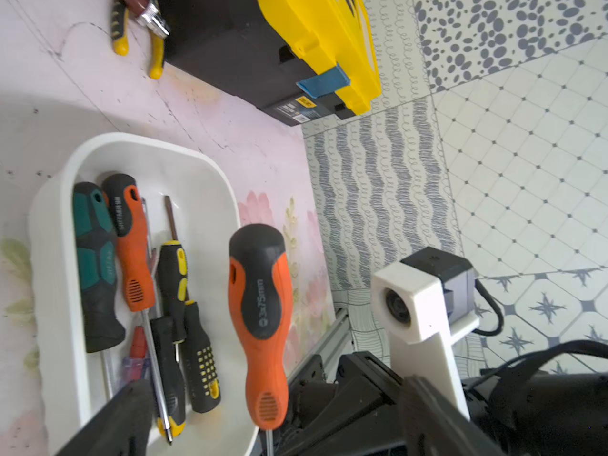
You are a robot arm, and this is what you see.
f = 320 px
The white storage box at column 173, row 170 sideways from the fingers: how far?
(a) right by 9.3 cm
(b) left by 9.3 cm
(b)
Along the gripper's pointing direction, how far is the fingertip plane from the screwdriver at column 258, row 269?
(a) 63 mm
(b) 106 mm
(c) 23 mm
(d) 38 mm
(d)
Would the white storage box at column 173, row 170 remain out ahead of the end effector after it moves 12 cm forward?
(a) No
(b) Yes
(b)
